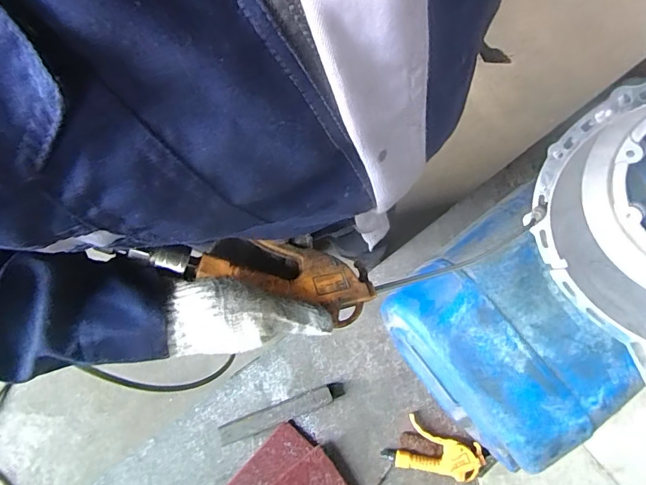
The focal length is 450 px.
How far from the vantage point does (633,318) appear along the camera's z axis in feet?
1.708

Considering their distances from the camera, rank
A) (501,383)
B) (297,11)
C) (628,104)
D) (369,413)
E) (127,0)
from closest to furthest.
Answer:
(127,0) < (297,11) < (628,104) < (501,383) < (369,413)

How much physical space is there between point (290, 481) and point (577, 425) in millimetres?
430

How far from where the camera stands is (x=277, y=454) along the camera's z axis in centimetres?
73.3

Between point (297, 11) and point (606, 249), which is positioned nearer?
point (297, 11)

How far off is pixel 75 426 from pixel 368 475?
2.918 feet

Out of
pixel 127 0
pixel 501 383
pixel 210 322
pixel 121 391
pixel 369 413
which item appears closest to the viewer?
pixel 127 0

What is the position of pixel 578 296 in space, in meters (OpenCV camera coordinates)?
(0.307, 0.065, 0.539)

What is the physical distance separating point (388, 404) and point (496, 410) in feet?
0.851

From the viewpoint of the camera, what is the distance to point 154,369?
3.672 ft

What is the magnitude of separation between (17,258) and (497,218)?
54.6 centimetres

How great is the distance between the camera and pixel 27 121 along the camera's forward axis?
0.130m

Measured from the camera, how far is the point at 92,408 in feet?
3.990

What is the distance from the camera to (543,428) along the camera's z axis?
0.524 metres

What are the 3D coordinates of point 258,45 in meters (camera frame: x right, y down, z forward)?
(-0.020, -0.061, 0.140)

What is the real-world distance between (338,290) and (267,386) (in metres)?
0.484

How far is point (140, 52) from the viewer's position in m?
0.125

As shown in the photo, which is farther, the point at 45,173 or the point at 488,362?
the point at 488,362

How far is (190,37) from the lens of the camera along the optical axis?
0.416 ft

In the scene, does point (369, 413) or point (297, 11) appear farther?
point (369, 413)

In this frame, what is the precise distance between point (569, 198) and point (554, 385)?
22.6cm

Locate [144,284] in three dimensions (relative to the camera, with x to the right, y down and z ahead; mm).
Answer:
(-112, 26, 282)

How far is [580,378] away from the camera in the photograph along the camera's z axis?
1.764 feet
